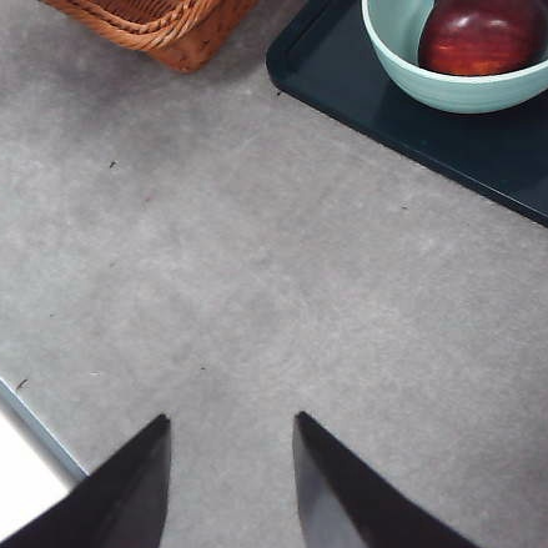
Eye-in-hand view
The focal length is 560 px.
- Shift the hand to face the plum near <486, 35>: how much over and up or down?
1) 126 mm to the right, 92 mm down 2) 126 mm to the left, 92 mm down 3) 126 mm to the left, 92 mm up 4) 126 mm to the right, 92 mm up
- 4) 126 mm to the right, 92 mm up
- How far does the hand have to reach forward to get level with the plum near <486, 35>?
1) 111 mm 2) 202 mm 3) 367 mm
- 2) 202 mm
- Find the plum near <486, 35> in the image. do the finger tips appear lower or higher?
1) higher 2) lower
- 2) lower
